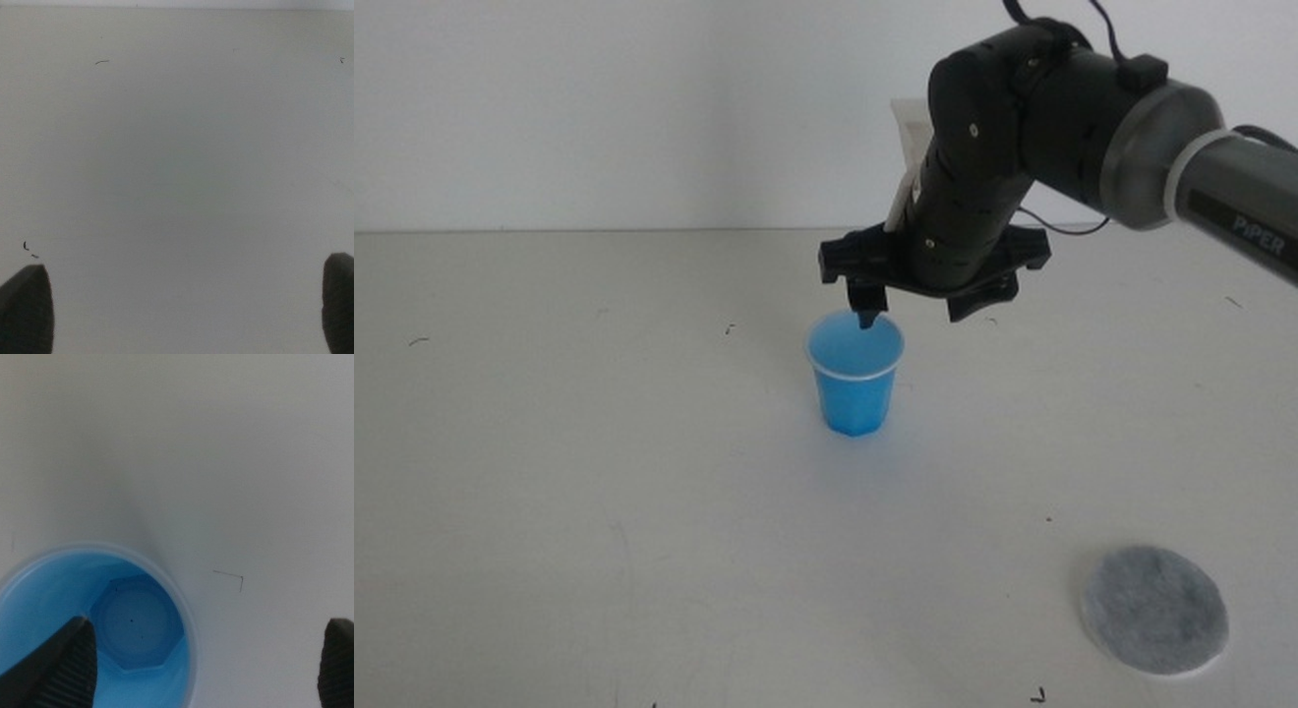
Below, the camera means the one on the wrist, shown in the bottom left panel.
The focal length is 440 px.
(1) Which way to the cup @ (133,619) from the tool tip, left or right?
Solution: Left
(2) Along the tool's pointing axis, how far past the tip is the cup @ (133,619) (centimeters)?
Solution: Approx. 8.4 cm
